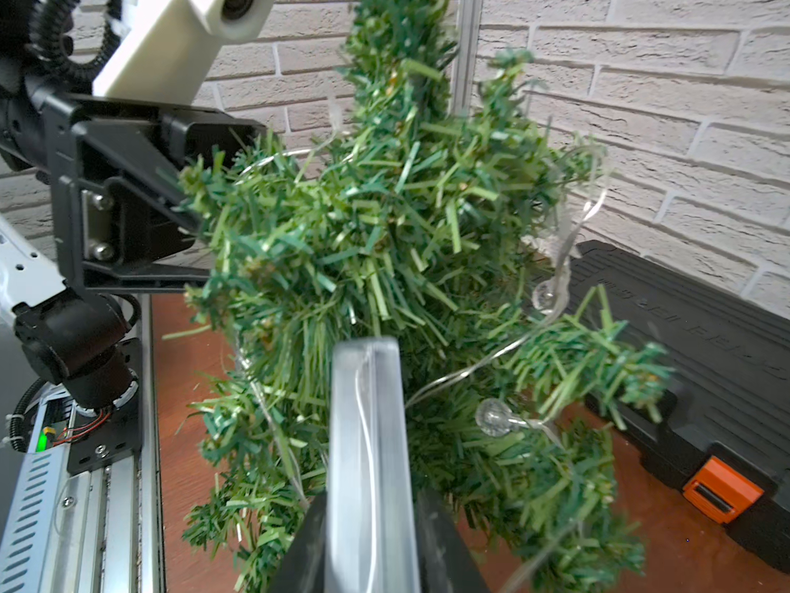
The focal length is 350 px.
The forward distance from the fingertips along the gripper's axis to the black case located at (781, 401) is 201 millimeters.
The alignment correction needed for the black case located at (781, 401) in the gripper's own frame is 378 millimeters to the right and 132 millimeters down.
